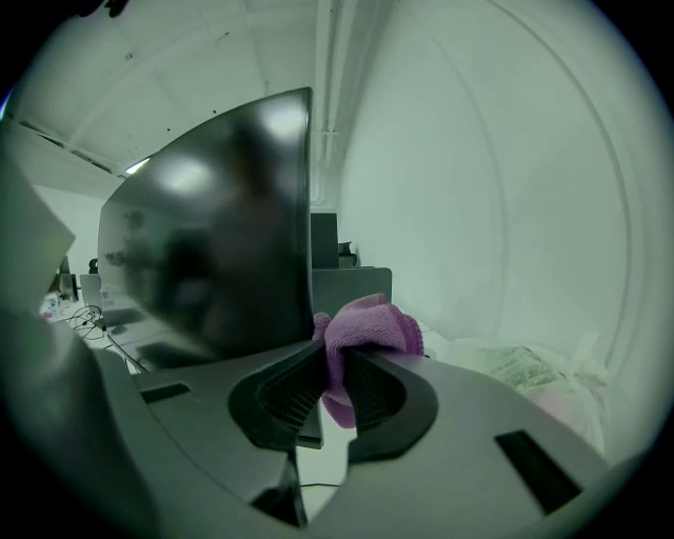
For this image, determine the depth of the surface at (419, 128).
The estimated depth of the surface at (419, 128) from the camera is 0.601 m.
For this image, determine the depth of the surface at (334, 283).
The estimated depth of the surface at (334, 283) from the camera is 0.476 m.
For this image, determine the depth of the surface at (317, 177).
The estimated depth of the surface at (317, 177) from the camera is 2.864 m.
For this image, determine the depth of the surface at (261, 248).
The estimated depth of the surface at (261, 248) from the camera is 0.095 m.
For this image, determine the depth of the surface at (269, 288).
The estimated depth of the surface at (269, 288) from the camera is 0.096 m.
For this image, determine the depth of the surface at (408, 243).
The estimated depth of the surface at (408, 243) from the camera is 0.872 m.
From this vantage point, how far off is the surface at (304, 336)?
From the viewpoint of this photo, the surface at (304, 336) is 0.100 m away.
